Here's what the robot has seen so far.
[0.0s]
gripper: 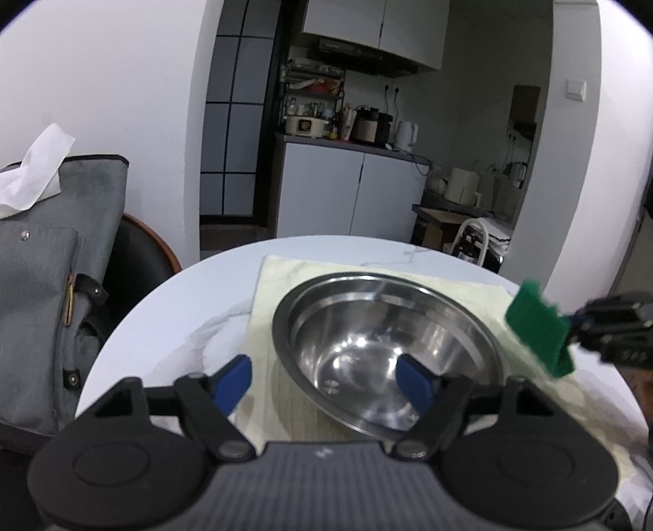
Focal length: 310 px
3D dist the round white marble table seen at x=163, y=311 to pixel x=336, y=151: 1.62 m
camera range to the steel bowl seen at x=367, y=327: 0.22 m
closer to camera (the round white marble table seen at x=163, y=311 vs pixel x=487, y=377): pixel x=487, y=377
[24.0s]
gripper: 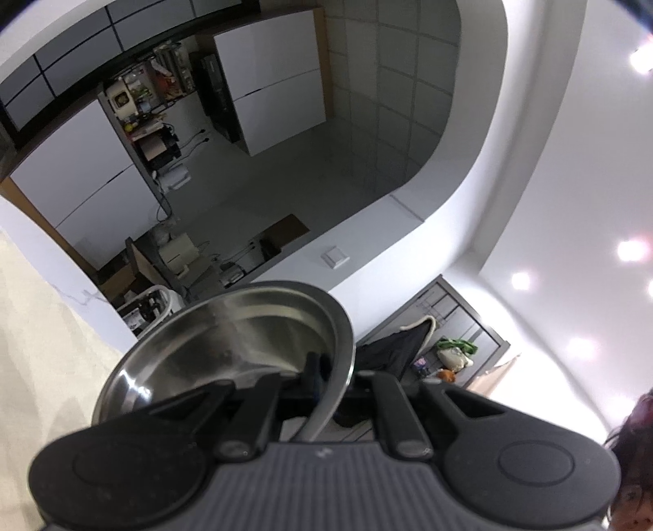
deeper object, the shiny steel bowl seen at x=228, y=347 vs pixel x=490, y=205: pixel x=490, y=205
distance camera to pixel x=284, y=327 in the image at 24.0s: 0.17 m
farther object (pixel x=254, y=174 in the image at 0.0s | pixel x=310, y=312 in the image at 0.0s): pixel x=254, y=174 in the image at 0.0s
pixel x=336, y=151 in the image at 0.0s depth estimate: 1.62 m
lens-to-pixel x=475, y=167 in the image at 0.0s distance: 1.88 m
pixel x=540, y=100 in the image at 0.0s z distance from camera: 1.39 m
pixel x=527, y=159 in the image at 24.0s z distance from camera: 1.26 m
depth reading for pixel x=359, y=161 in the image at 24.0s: 2.31 m
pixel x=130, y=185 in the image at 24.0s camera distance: 1.42 m
